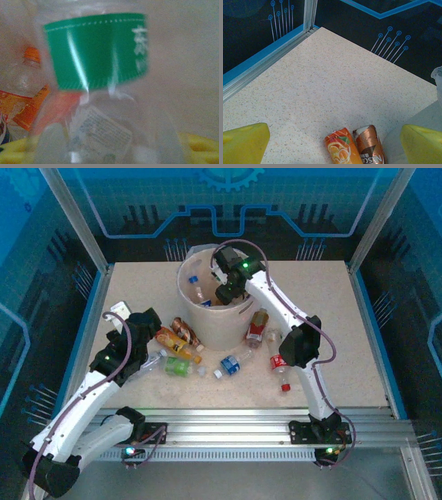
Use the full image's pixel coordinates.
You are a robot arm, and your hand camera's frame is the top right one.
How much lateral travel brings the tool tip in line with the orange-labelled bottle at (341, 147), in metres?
Measured left/right from the fingertips, the orange-labelled bottle at (341, 147) sits 0.015 m right.
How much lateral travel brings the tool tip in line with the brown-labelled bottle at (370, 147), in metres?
Measured left/right from the fingertips, the brown-labelled bottle at (370, 147) sits 0.079 m right.
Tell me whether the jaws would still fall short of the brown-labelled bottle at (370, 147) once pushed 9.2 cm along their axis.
yes
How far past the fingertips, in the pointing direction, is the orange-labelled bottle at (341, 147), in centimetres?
To be level with the orange-labelled bottle at (341, 147), the gripper must still advance 11.5 cm.
